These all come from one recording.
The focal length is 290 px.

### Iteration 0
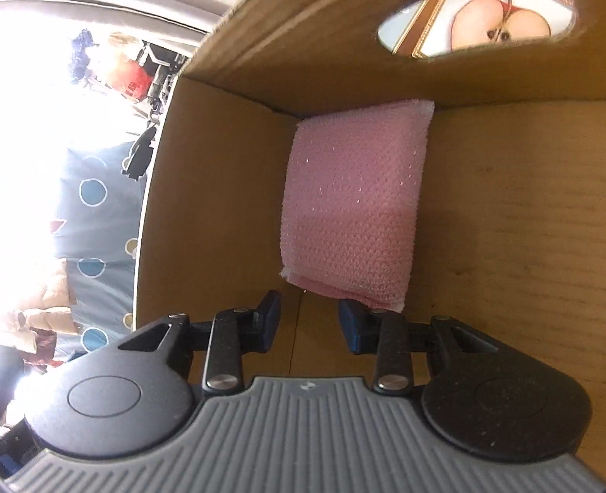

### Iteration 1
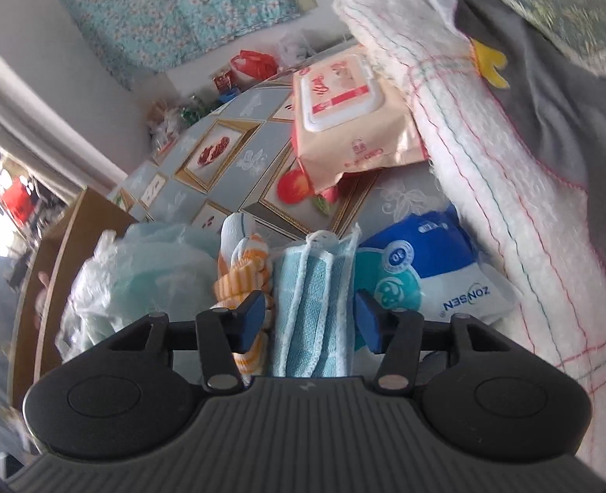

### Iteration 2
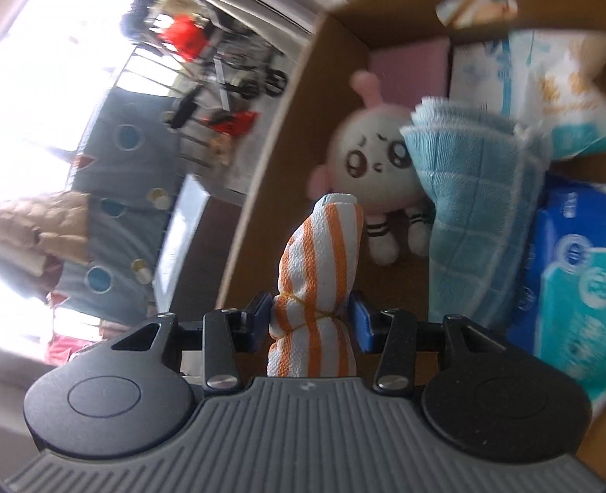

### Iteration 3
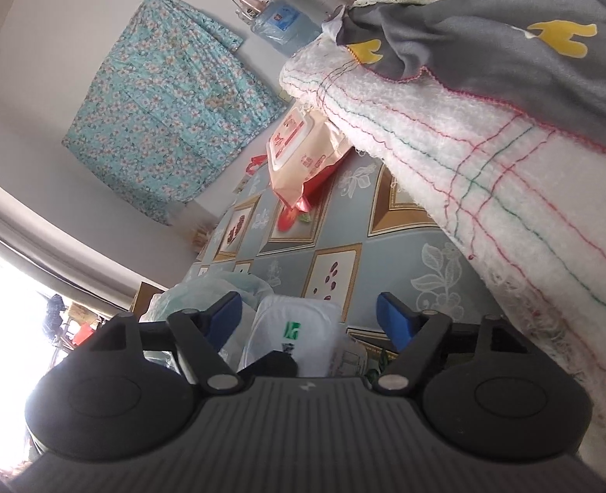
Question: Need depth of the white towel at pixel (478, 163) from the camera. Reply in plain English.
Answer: Its depth is about 4.4 inches.

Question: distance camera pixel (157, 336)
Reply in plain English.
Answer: It's 3.1 inches away.

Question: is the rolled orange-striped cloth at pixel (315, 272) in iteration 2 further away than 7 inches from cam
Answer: no

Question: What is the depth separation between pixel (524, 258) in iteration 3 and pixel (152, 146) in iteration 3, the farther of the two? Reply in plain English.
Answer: Around 61.7 inches deeper.

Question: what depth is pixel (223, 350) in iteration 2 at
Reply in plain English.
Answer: Somewhere near 2.8 inches.

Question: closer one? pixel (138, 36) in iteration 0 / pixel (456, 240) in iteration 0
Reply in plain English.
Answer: I'd say pixel (456, 240) in iteration 0.

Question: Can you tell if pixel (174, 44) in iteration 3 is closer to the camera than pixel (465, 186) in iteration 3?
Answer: no

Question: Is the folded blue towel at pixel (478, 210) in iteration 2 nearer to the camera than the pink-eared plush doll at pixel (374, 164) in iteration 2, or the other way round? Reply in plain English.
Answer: The folded blue towel.

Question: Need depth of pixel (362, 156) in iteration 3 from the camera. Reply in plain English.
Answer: 11.8 inches.

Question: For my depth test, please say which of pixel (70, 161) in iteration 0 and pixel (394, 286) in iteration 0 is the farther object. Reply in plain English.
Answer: I think pixel (70, 161) in iteration 0.

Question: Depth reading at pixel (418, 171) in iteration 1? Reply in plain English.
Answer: Its depth is about 9.3 inches.

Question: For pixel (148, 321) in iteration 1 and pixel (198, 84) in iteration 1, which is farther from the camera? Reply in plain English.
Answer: Pixel (198, 84) in iteration 1 is more distant.

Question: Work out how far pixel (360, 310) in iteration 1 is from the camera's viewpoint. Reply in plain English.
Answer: 4.3 inches from the camera.

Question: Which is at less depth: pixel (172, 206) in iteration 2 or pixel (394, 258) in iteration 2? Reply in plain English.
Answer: It's pixel (394, 258) in iteration 2.

